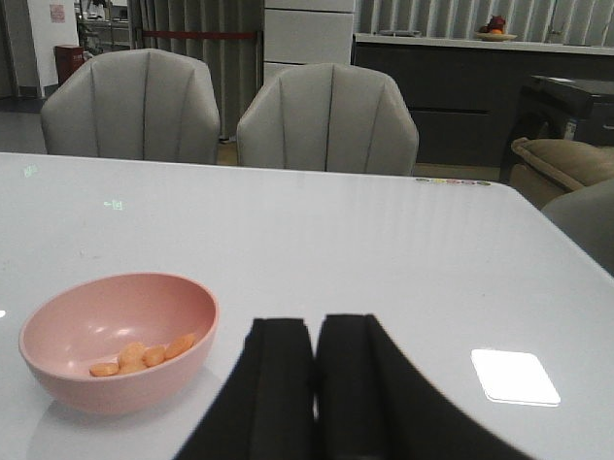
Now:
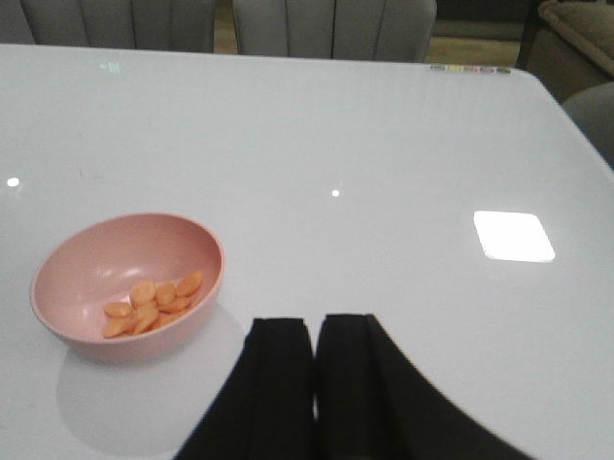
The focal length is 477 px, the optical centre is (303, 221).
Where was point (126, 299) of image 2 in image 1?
[114, 360]
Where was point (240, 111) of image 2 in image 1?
[239, 207]
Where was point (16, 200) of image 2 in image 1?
[13, 274]
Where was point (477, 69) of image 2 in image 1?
[459, 181]
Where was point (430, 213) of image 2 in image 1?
[423, 294]
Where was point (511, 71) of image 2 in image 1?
[490, 183]
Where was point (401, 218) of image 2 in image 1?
[395, 298]
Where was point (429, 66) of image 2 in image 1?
[415, 178]
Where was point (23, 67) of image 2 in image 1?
[37, 169]
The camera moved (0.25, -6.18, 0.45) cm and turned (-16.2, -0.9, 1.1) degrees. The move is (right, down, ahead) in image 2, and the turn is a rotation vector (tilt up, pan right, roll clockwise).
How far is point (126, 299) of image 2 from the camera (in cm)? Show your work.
Match in image 1: (114, 360)
Lens distortion: small
Without the rotation = (114, 360) rotated by (16.2, 0.9, -1.1) degrees = (131, 224)
Parallax in y = 224 − 299 = -75 px
Pixels from centre = 224 − 221 = 3 px
Depth = (focal length × move down − pixels from centre × move ahead) / parallax = (477 × (-6.18) − 3 × 0.45) / (-75) = (-2947.86 − 1.35) / (-75) = -2949.21 / (-75) = 39.3 cm
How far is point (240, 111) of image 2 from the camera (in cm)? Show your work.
Match in image 1: (239, 207)
Lens distortion: small
Without the rotation = (239, 207) rotated by (16.2, 0.9, -1.1) degrees = (242, 69)
Parallax in y = 69 − 111 = -42 px
Pixels from centre = 69 − 221 = -152 px
Depth = (focal length × move down − pixels from centre × move ahead) / parallax = (477 × (-6.18) − (-152) × 0.45) / (-42) = (-2947.86 − (-68.4)) / (-42) = -2879.46 / (-42) = 68.6 cm
